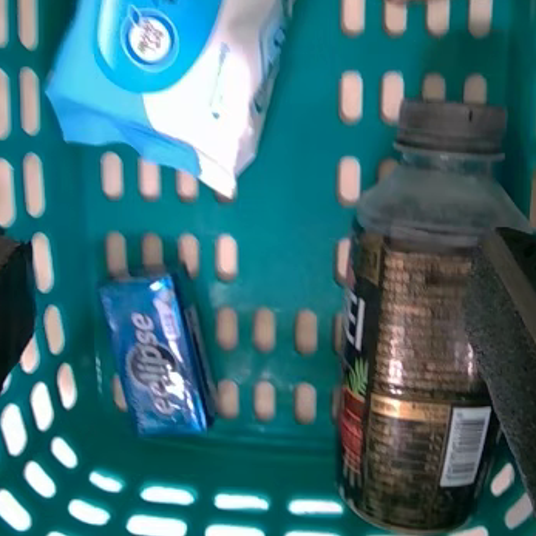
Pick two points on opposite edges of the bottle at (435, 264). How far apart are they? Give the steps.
Physical size ≈ 16.1 cm
Edge pixels: (399, 531), (457, 104)
Size in pixels = sqrt((457 - 399)^2 + (531 - 104)^2) = 431 px
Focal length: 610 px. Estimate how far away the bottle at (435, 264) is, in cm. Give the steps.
Distance = focal length * physical size / size in pixels = 610 * 16.1 / 431 = 22.8 cm
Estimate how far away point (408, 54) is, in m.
0.260
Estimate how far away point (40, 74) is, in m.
0.244
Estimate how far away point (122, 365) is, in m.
0.272
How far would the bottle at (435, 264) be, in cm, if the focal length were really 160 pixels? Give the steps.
Distance = focal length * physical size / size in pixels = 160 * 16.1 / 431 = 6.0 cm
